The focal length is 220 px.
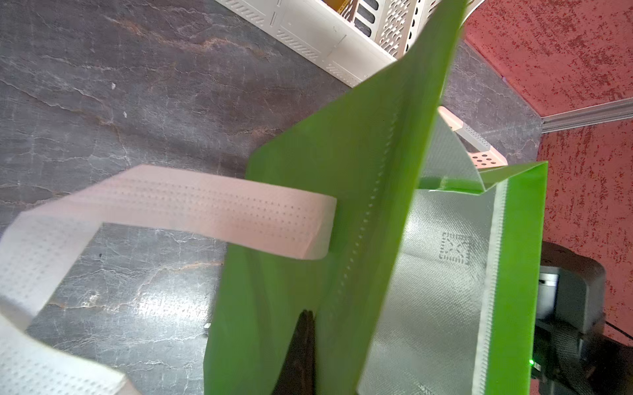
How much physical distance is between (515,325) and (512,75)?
60.2 centimetres

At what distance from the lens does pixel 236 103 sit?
290mm

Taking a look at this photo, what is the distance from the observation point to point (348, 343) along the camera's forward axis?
67mm

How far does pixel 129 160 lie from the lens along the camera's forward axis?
246mm

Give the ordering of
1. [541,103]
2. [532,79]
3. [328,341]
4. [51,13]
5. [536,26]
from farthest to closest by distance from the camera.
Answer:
[541,103], [532,79], [536,26], [51,13], [328,341]

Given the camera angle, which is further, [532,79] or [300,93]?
[532,79]

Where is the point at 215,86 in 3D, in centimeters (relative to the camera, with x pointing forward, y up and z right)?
(27.9, 13.0, -12.4)

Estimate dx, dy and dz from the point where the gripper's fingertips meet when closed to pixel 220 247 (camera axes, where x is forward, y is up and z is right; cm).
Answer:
(19.1, -1.2, -12.0)

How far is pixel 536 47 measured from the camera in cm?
47.3

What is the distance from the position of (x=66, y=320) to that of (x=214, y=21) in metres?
0.354

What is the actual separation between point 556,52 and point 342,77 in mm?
503

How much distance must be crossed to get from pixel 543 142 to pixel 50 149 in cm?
105.4

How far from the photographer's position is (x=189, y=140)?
269mm

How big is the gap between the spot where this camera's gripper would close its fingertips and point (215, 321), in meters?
0.229

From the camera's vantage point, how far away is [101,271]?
239mm

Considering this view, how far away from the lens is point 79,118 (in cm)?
22.8

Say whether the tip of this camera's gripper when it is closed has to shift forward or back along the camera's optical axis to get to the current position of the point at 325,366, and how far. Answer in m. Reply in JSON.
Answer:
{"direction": "back", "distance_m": 0.028}

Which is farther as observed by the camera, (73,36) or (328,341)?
(73,36)

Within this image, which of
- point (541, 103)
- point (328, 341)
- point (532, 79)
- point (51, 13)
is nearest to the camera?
point (328, 341)

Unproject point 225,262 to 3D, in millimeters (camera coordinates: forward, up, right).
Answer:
(283, -80, -112)

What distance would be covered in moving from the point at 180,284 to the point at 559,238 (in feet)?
2.822

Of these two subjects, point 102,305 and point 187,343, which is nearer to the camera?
point 102,305

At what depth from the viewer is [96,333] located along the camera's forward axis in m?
0.238

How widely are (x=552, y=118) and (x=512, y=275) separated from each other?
2.310ft

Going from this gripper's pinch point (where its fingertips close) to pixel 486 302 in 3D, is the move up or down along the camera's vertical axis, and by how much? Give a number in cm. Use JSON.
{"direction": "down", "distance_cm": 5.1}

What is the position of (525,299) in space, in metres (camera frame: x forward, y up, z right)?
(0.206, -0.090, 0.197)

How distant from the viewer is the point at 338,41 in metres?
0.279
